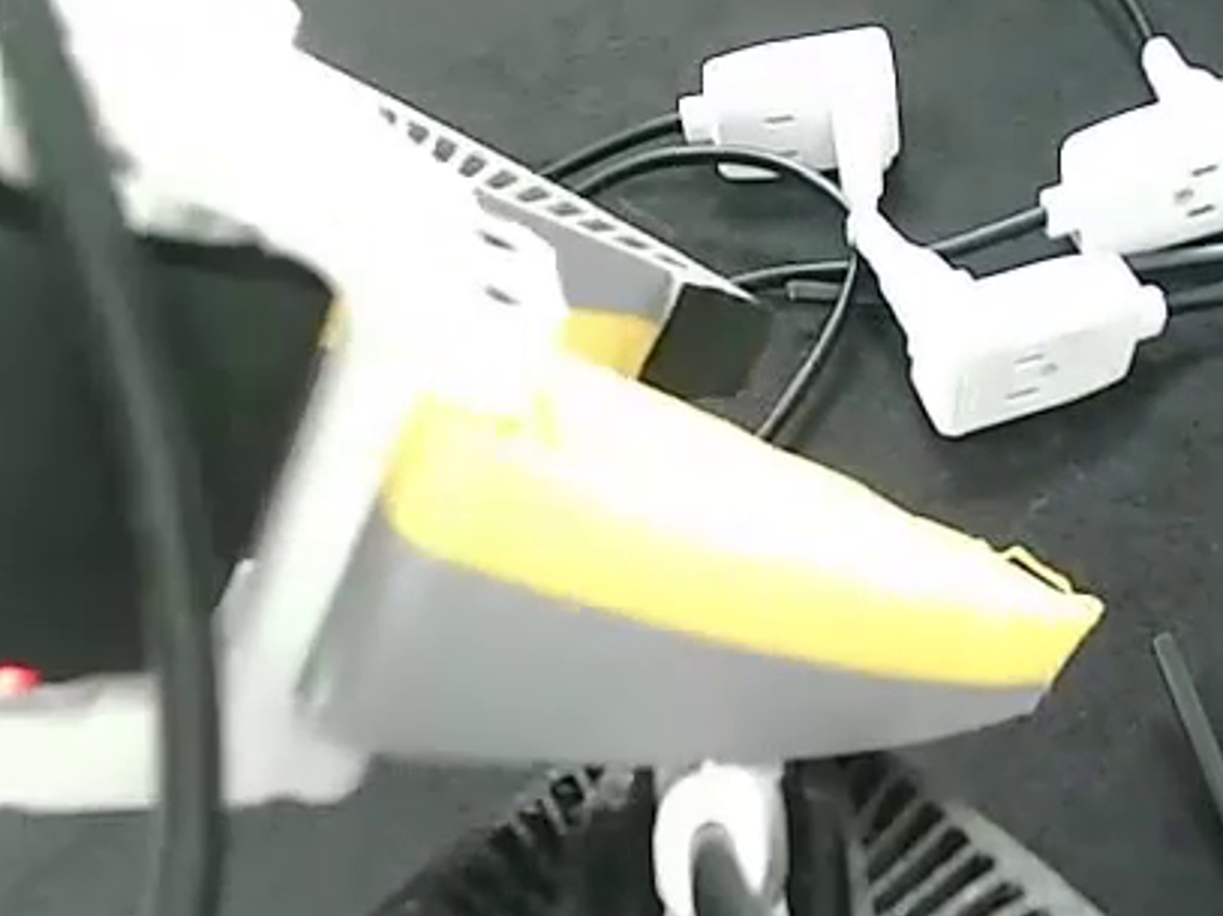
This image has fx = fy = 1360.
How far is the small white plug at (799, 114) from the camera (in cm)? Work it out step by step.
Actual size ≈ 5.9 cm
Edge pixels: (680, 114), (896, 114)
Size in pixels = 896 - 680 = 216 px
Depth = focal length · actual size / size in pixels = 1360 · 5.9 / 216 = 37.1 cm
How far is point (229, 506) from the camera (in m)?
0.077
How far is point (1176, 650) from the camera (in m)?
0.271
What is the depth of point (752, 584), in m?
0.088
